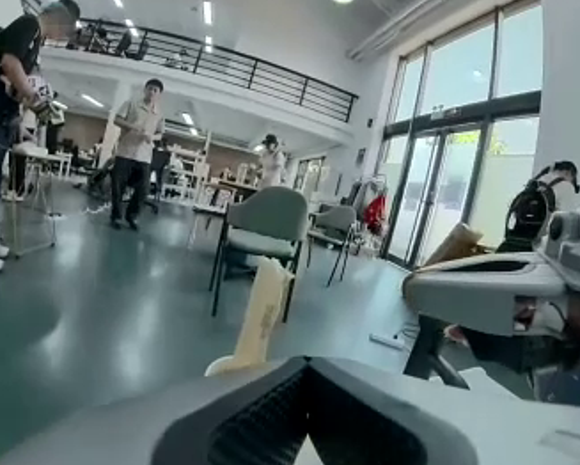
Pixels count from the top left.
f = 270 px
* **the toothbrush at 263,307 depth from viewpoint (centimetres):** 27.4
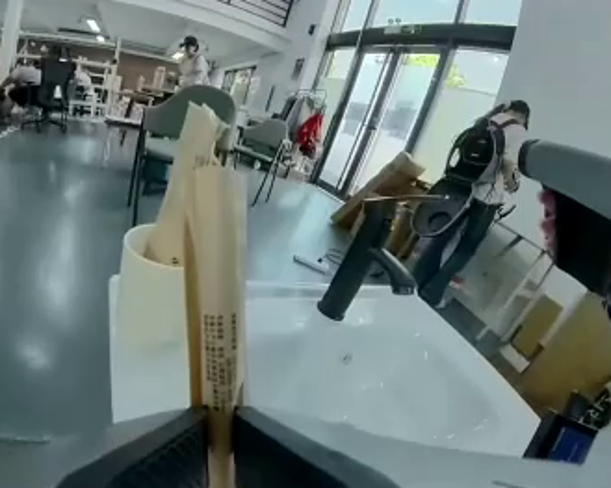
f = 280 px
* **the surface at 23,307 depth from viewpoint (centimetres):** 61.2
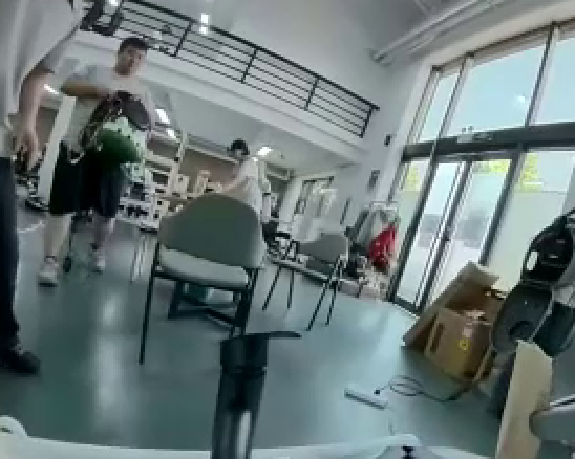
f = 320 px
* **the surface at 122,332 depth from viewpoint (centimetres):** 166.5
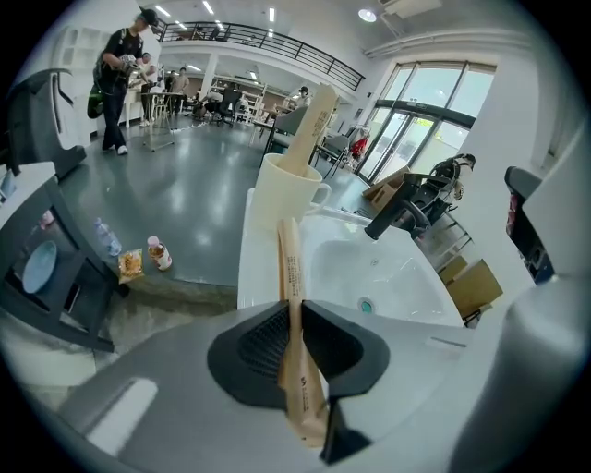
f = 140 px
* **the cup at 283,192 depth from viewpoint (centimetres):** 17.2
